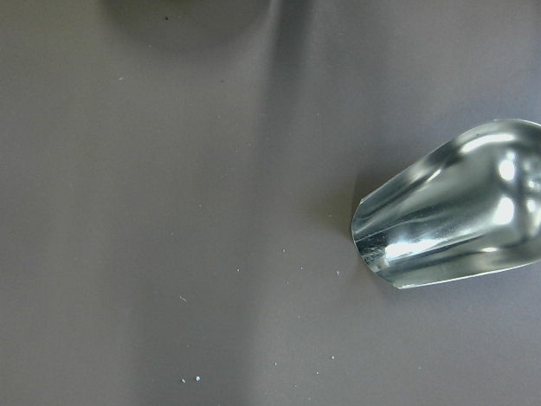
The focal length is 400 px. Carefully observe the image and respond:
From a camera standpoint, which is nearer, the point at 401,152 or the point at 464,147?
the point at 464,147

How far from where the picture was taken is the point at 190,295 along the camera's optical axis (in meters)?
0.305

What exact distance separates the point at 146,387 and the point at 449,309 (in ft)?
0.777

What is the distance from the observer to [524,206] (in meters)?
0.274

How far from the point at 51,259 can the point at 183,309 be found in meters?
0.108

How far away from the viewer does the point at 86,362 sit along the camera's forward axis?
305mm

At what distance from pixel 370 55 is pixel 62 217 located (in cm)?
26.7

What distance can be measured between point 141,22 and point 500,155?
0.283m

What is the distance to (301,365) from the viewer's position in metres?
0.303

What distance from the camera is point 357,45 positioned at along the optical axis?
1.007 ft

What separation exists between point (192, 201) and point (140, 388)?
14.7cm

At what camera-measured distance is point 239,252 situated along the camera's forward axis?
0.305 m

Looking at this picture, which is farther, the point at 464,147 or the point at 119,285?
the point at 119,285

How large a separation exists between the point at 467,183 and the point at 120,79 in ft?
0.879

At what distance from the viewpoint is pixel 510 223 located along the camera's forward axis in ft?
0.904

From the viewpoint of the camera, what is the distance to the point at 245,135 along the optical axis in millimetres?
307

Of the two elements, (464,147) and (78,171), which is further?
(78,171)

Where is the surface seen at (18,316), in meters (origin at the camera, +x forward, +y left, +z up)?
(0.307, 0.193, -0.087)

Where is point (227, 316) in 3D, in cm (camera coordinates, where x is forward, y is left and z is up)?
(30.5, 3.3, -8.6)

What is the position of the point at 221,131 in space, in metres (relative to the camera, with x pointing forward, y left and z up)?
(0.307, 0.038, 0.055)

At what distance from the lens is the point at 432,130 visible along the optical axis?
305 mm
